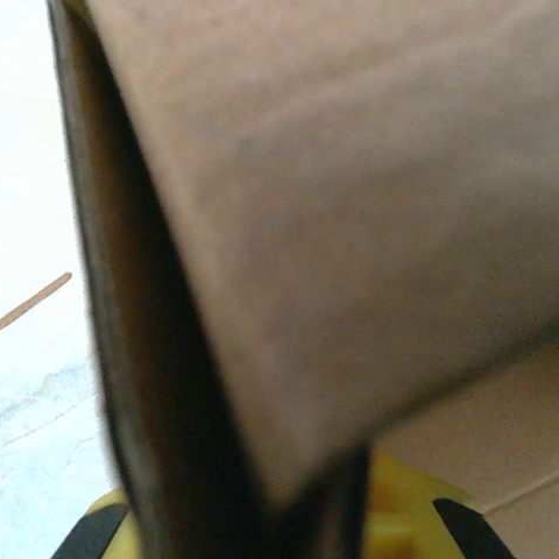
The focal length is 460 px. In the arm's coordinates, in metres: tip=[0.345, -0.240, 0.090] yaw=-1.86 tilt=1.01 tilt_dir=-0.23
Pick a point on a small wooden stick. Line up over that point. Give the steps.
Small wooden stick: at (56, 284)
Going straight down, the gripper lands at: (296, 496)
Offset right in the picture ≈ -0.106 m
Offset up in the picture ≈ 0.090 m
Picture right, in the arm's axes = (cos(yaw), sin(yaw)) = (cos(-1.86), sin(-1.86)) = (-0.285, -0.958)
Picture up, in the arm's axes = (-sin(yaw), cos(yaw)) = (0.958, -0.285)
Move = offset right × picture right + offset up × picture up = -0.106 × (-0.285, -0.958) + 0.090 × (0.958, -0.285) = (0.116, 0.076) m
New position = tip + move = (0.345, -0.240) + (0.116, 0.076) = (0.461, -0.164) m
Length of the move = √(0.116² + 0.076²) = 0.139 m
Lined up before moving (within 0.02 m)? 0.139 ≥ 0.02, so no
